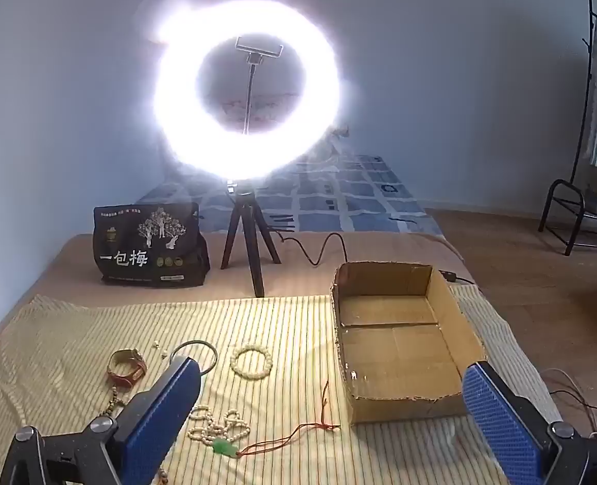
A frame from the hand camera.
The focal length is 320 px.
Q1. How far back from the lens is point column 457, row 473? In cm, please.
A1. 23.7

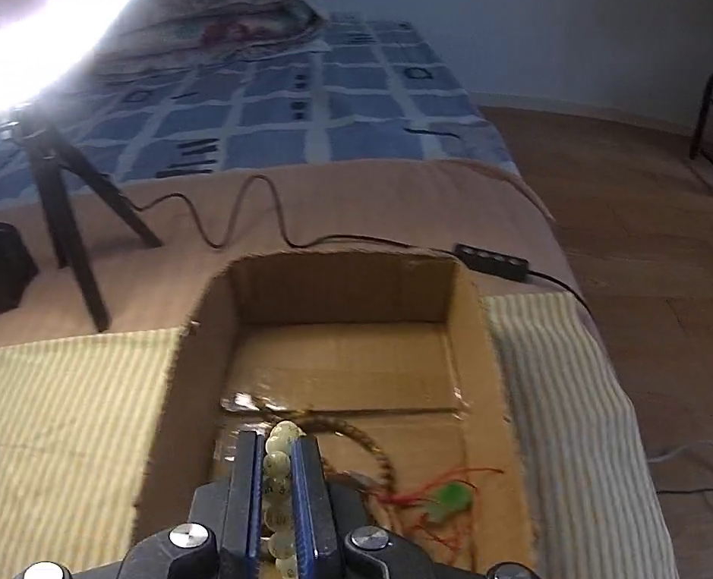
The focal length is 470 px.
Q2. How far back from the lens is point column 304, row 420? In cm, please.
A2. 27.9

